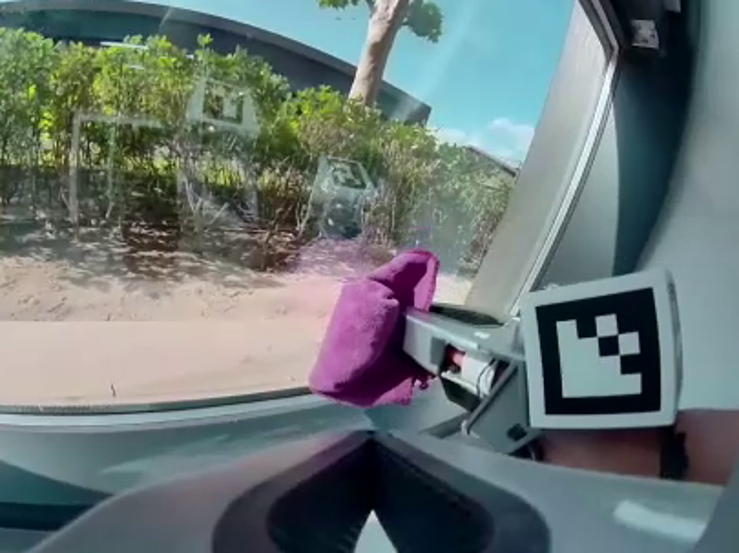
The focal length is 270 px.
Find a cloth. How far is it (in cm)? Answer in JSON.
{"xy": [374, 333], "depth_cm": 20.5}
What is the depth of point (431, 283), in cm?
20.9
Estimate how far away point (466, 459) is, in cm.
7.8
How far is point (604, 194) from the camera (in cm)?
29.4
